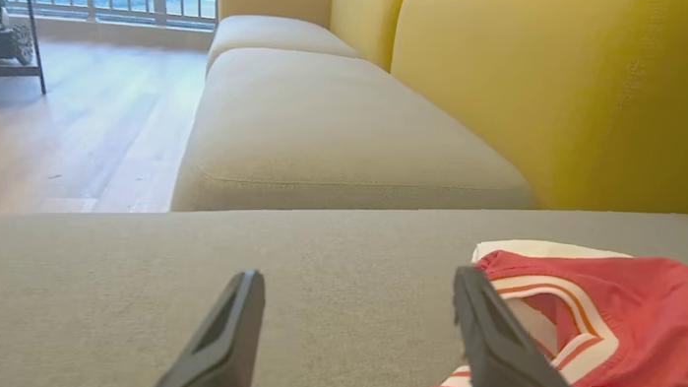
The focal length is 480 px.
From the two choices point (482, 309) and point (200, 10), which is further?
point (200, 10)

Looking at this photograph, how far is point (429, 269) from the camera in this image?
397 millimetres

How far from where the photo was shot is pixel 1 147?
1.59 m

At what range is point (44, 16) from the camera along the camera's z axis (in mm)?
3612

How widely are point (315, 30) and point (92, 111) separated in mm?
1049

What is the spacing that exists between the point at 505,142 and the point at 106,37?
138.91 inches

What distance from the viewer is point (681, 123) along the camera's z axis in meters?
0.71

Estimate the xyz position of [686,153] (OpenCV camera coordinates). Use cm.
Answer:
(53.2, -6.3, 73.1)

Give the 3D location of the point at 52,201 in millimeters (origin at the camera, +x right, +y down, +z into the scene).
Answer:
(-760, 21, 1267)

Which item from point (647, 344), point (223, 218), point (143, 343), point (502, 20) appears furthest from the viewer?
point (502, 20)

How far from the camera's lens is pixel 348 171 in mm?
709

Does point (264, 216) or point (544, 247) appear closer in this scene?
point (544, 247)

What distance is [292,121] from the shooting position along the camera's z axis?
2.758ft

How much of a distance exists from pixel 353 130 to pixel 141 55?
2868mm

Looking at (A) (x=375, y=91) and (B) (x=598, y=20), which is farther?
(A) (x=375, y=91)

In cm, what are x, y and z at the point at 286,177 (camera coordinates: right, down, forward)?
(-7.9, -2.1, 68.3)

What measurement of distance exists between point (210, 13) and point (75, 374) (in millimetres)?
3971

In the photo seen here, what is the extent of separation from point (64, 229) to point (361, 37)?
1817 millimetres

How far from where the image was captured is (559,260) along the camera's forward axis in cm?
30.4

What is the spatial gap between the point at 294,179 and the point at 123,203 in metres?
0.83

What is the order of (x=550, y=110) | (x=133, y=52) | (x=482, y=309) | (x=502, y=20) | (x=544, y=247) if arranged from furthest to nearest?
(x=133, y=52), (x=502, y=20), (x=550, y=110), (x=544, y=247), (x=482, y=309)

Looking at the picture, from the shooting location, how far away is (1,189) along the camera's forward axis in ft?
4.30

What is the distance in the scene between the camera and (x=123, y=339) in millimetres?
291
